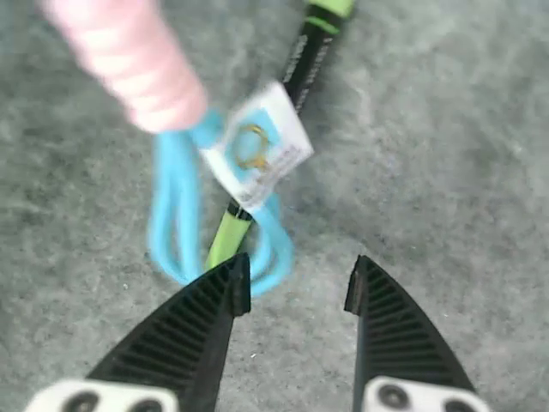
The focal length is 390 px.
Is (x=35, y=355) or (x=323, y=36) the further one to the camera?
(x=35, y=355)

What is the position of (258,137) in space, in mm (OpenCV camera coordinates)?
(-8, -21, 121)

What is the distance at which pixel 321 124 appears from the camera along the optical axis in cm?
14.0

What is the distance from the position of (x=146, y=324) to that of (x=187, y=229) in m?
0.057

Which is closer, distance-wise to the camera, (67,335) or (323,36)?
(323,36)

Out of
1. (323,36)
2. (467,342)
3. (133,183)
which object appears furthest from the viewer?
(467,342)

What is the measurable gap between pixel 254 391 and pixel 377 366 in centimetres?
10.9

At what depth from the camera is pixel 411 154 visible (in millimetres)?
144

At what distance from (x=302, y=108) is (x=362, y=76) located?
23mm

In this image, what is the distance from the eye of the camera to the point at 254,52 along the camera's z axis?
132 mm

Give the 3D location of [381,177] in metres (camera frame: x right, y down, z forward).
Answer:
(0.037, -0.011, 0.147)

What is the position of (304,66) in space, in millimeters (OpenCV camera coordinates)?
(7, -47, 130)

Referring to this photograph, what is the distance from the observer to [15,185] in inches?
5.79

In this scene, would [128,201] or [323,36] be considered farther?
[128,201]

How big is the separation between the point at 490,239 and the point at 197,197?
116 mm

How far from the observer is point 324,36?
0.126 m

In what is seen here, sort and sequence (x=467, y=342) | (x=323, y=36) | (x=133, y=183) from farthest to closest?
(x=467, y=342) > (x=133, y=183) > (x=323, y=36)

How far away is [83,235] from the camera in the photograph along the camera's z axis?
0.503ft

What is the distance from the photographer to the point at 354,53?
133 millimetres

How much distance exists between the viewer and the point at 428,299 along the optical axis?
0.161 m

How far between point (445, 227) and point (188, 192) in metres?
0.100

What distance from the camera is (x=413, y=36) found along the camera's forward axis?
0.132 meters
